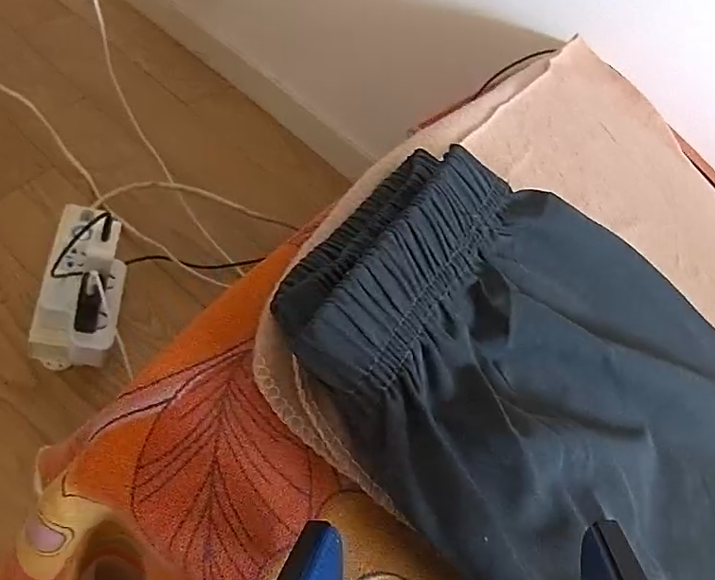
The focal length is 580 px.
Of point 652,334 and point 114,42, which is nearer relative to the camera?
point 652,334

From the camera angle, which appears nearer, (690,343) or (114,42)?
(690,343)

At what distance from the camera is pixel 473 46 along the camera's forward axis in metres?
0.65

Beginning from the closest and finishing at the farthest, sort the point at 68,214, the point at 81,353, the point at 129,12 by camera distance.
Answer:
1. the point at 81,353
2. the point at 68,214
3. the point at 129,12

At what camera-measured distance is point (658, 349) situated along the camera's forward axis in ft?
0.69

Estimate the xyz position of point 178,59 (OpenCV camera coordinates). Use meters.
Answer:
(-0.276, -0.348, 0.799)

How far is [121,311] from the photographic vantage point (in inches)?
20.99

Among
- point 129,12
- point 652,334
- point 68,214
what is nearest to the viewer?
point 652,334

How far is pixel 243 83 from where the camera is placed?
32.16 inches

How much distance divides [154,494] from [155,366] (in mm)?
32

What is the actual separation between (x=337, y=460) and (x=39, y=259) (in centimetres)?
50.1

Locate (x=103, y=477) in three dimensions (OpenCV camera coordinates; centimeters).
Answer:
(-5.8, 3.9, 11.7)

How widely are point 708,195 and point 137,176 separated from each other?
60.1cm

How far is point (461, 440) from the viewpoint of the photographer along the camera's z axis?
13.8 centimetres

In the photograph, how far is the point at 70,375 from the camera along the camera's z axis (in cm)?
47.2

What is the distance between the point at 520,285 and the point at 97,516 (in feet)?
0.45

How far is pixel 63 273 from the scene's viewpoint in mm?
465

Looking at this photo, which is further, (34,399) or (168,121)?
(168,121)

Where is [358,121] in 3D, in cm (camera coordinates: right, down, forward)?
(-0.4, -22.8, 76.9)

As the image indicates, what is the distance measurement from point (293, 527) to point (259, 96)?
781mm

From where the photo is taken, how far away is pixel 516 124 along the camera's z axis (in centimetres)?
31.5

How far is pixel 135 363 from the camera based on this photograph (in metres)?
0.51

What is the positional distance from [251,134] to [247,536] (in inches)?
28.12
